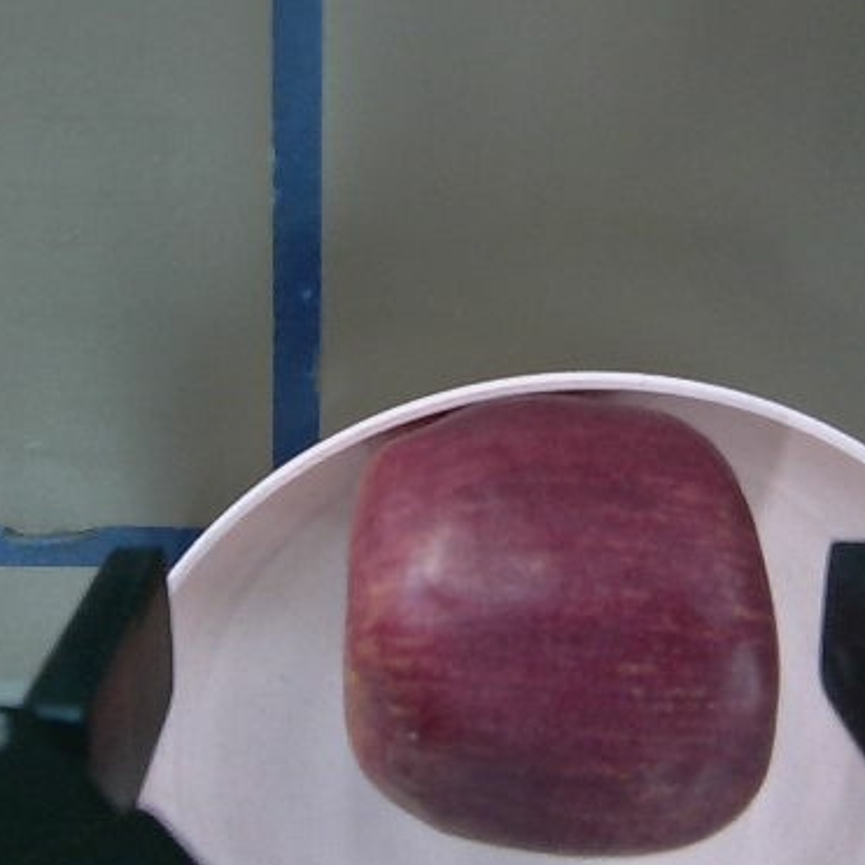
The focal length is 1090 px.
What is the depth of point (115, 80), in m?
0.213
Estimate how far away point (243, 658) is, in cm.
23.2
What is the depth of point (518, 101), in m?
0.215
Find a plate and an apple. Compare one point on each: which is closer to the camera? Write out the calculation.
Plate: pixel (259, 784), depth: about 24.2 cm
Apple: pixel (565, 660), depth: about 15.6 cm
Depths: 15.6 < 24.2
Answer: apple
